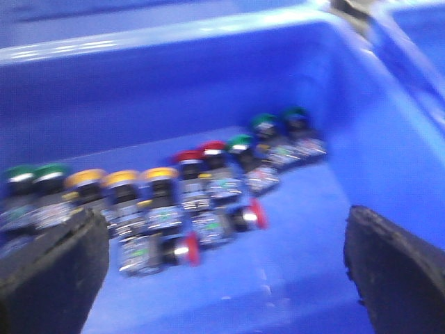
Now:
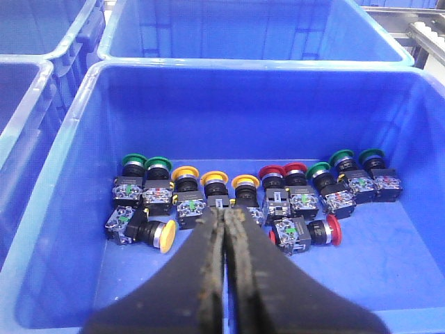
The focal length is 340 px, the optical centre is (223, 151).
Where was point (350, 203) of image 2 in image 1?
[274, 179]
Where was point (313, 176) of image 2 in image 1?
[232, 151]
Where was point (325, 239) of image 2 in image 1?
[249, 227]
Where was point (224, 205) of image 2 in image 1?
[133, 212]
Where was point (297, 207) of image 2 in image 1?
[218, 196]
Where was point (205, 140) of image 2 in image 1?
[103, 132]
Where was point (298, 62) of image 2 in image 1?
[188, 26]
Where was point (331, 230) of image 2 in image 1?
[254, 216]
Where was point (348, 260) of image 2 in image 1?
[276, 242]
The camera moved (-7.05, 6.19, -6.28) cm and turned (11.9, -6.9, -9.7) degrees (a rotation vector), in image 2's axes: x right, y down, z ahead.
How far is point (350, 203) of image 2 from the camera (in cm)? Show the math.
Match in image 1: (274, 179)
Lens distortion: small
Without the rotation = (274, 179) rotated by (-11.9, 6.9, 9.7) degrees = (308, 266)
Disparity in y = 266 − 203 = 63 px
Pixels from centre = 266 − 151 = 115 px
Depth = (focal length × move down − pixels from centre × move ahead) ÷ disparity = (340 × 6.19 − 115 × (-6.28)) ÷ 63 = (2104.6 − (-722.2)) ÷ 63 = 2826.8 ÷ 63 = 44.9 cm
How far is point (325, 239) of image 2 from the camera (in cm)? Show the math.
Match in image 1: (249, 227)
Lens distortion: small
Without the rotation = (249, 227) rotated by (-11.9, 6.9, 9.7) degrees = (273, 315)
Disparity in y = 315 − 239 = 76 px
Pixels from centre = 315 − 151 = 164 px
Depth = (focal length × move down − pixels from centre × move ahead) ÷ disparity = (340 × 6.19 − 164 × (-6.28)) ÷ 76 = (2104.6 − (-1029.92)) ÷ 76 = 3134.52 ÷ 76 = 41.2 cm
